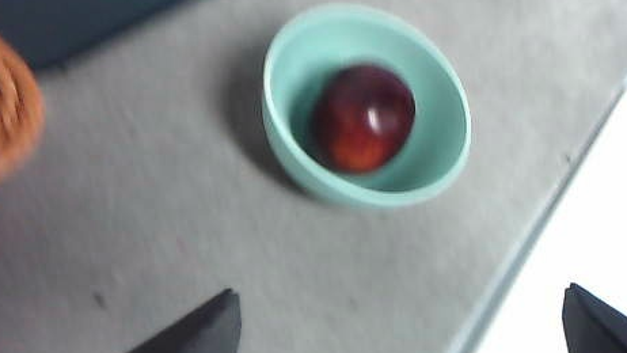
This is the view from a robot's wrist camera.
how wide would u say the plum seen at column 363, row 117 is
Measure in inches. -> 2.1
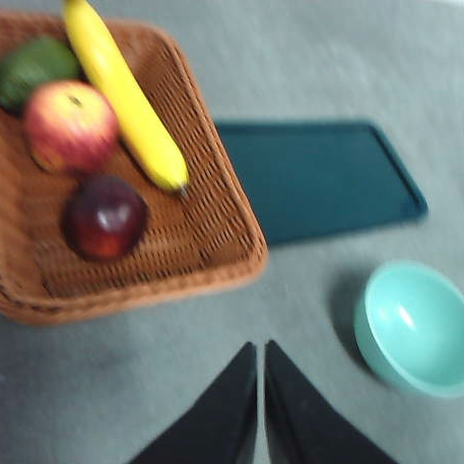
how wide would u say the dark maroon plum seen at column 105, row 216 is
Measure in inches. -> 2.2
